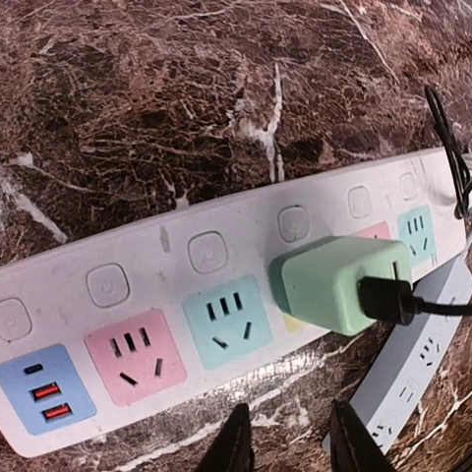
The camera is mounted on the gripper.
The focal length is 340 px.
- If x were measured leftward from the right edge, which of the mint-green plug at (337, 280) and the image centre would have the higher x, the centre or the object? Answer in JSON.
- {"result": "the centre"}
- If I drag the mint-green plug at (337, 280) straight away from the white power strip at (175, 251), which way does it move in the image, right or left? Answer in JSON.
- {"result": "right"}
